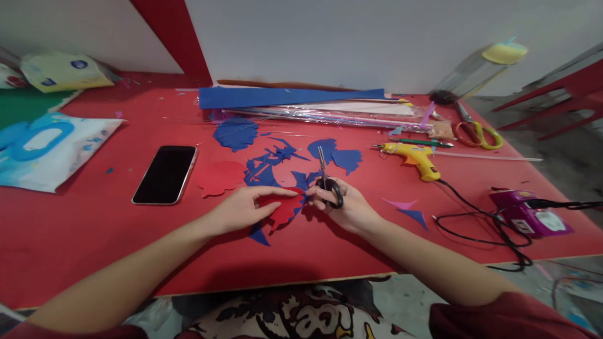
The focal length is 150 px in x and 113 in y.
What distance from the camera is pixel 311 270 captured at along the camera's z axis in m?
0.23

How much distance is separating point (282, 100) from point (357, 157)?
0.24m

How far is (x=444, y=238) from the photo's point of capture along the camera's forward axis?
0.29 m

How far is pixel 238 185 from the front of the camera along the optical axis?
0.27 metres

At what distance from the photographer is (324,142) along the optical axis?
350 mm

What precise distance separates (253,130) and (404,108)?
0.38 meters

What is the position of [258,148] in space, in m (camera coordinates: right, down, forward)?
(-0.094, -0.061, 0.324)

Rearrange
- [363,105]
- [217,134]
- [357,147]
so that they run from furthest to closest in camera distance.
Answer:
1. [363,105]
2. [357,147]
3. [217,134]

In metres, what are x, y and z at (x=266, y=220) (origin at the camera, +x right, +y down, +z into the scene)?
(-0.059, 0.114, 0.253)

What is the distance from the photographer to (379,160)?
1.178 feet

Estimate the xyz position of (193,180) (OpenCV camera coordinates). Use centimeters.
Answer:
(-20.0, 2.7, 26.4)

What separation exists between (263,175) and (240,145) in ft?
0.35

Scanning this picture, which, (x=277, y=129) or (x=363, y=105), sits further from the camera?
(x=363, y=105)

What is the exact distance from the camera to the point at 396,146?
357 mm

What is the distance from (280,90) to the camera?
37.5 centimetres

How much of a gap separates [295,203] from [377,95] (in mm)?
470

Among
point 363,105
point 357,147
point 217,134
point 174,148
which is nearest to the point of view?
point 174,148

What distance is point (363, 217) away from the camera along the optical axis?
208 mm

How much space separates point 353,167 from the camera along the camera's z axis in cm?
33.6

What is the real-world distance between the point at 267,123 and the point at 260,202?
0.25 meters

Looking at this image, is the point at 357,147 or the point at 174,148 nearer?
the point at 174,148

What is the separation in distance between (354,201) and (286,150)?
19.0 centimetres

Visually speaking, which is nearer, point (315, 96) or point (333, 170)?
point (333, 170)
